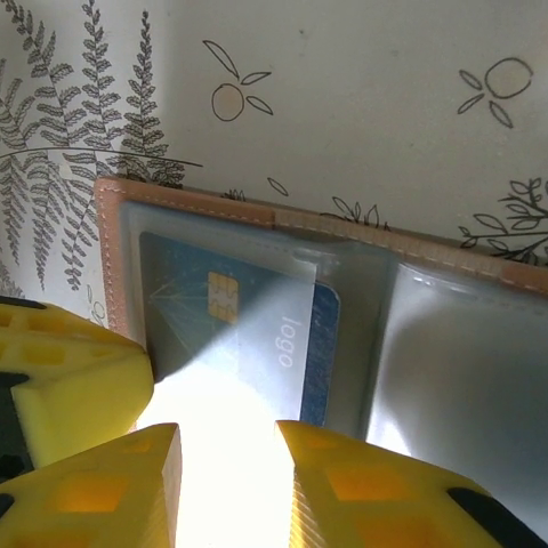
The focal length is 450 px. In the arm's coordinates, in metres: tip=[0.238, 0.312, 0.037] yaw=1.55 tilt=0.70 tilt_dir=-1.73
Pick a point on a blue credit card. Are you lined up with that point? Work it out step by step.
Blue credit card: pixel (233, 316)
Spot straight below the gripper: (269, 407)
Error right in the image ≈ -0.009 m
Error up in the image ≈ 0.021 m
Image right, in the arm's axes = (cos(yaw), sin(yaw)) = (cos(1.55), sin(1.55)) = (0.021, 1.000)
Image up, in the arm's axes = (-sin(yaw), cos(yaw)) = (-1.000, 0.021)
Move = error right × image right + error up × image up = -0.009 × (0.021, 1.000) + 0.021 × (-1.000, 0.021) = (-0.021, -0.009) m
New position = tip + move = (0.238, 0.312) + (-0.021, -0.009) = (0.217, 0.303) m
Distance to move = √((-0.021)² + (-0.009)²) = 0.023 m
Lined up (within 0.02 m)? 0.023 ≥ 0.02, so no
